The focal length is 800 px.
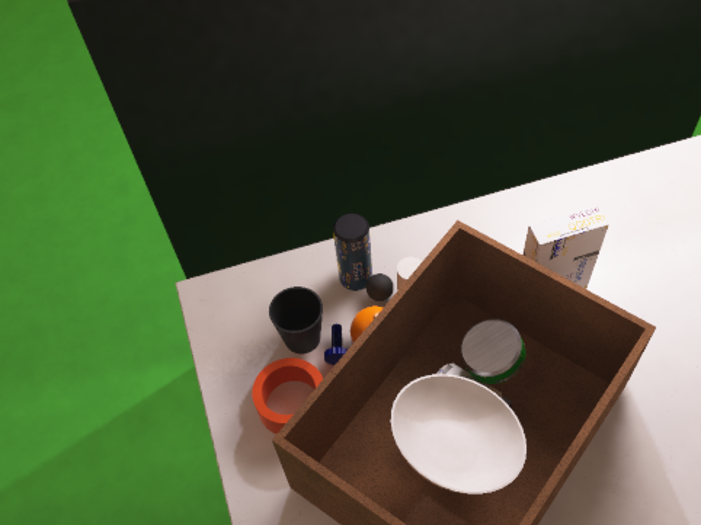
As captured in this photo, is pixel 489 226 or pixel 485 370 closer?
pixel 485 370

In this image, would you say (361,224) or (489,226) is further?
(489,226)

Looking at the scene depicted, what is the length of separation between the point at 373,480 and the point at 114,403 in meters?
0.986

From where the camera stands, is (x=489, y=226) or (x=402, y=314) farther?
(x=489, y=226)

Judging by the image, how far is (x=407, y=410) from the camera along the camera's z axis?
3.303 feet

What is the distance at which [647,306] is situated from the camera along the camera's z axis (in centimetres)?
120.5

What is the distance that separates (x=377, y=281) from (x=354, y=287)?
0.048 metres

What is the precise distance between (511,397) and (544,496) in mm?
262

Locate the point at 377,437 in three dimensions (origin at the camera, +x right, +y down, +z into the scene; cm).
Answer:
(3.8, 24.5, 110.9)

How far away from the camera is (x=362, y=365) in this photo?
1047 millimetres

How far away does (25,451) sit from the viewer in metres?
1.814

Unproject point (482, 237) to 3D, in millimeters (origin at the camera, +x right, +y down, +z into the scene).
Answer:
(180, -33, 1089)

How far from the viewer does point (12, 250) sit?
214.6 cm

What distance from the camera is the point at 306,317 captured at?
3.974ft

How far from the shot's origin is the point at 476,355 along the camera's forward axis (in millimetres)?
1058

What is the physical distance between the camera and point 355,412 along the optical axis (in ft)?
3.673

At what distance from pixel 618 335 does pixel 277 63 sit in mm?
667
